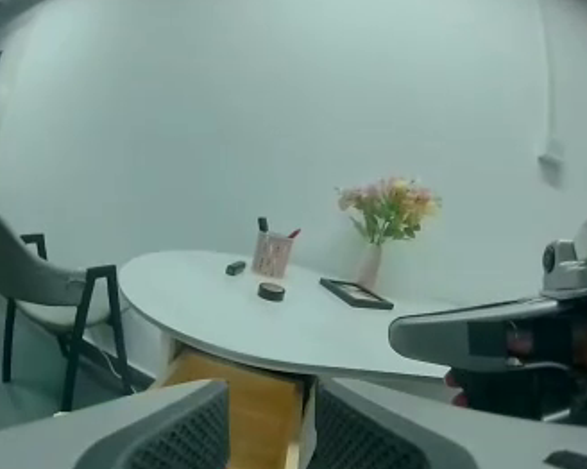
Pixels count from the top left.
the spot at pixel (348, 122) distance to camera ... 90.1 cm
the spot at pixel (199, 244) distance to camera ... 101.1 cm
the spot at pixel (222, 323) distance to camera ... 34.6 cm
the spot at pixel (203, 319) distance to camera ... 33.7 cm
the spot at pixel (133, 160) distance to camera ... 107.7 cm
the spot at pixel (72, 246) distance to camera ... 116.6 cm
